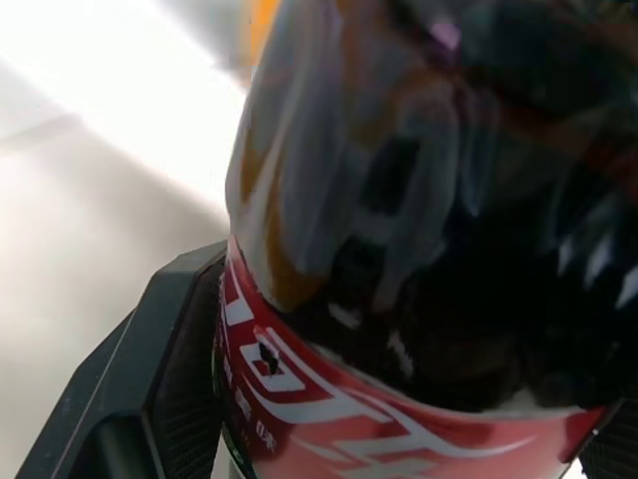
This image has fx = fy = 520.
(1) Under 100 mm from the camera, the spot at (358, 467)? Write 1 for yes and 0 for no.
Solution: 1
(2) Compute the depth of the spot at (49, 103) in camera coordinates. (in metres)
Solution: 0.203
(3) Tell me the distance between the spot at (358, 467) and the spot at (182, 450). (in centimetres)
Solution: 2.3
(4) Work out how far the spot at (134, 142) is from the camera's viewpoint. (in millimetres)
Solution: 200
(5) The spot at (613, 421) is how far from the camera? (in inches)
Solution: 2.7
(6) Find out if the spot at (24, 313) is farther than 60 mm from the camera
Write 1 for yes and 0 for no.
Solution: 1
